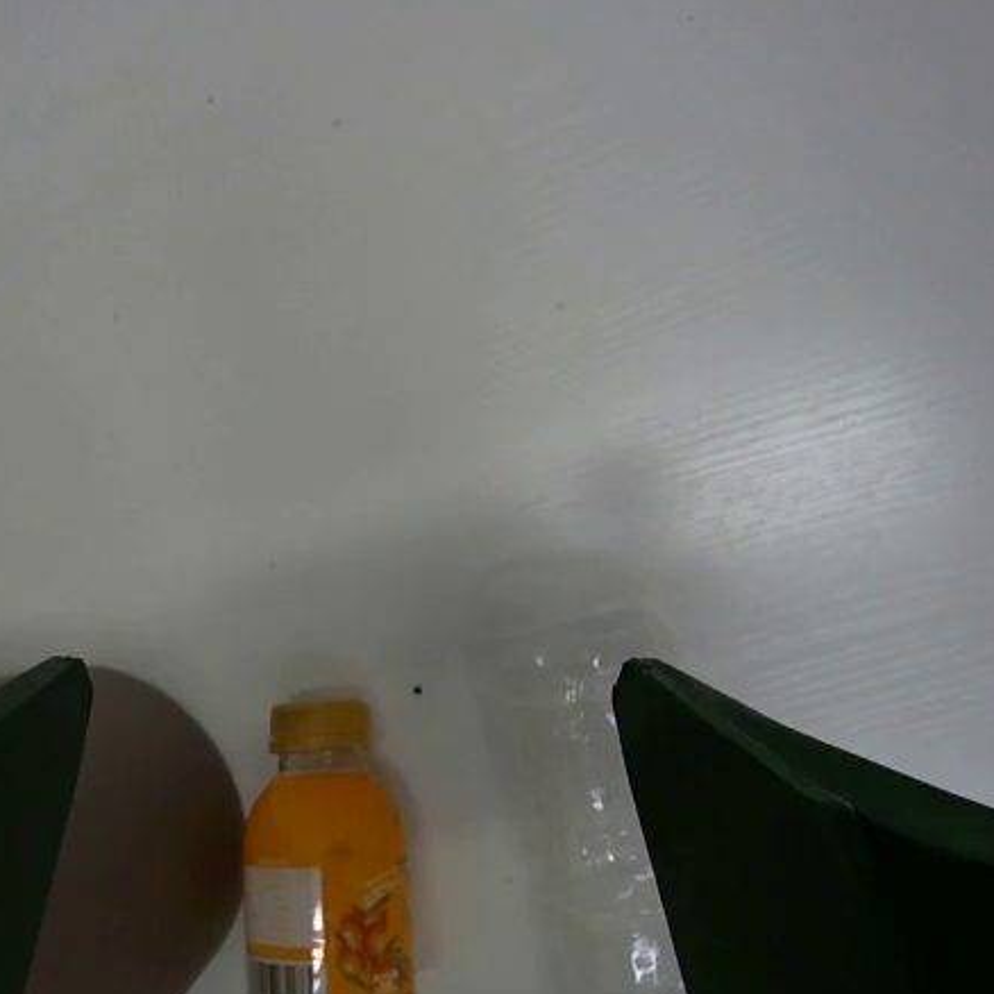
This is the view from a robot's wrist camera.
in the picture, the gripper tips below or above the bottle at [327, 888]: Above
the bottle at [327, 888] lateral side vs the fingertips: Left
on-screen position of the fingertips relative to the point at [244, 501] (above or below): Below
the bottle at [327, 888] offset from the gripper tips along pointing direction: 3.2cm
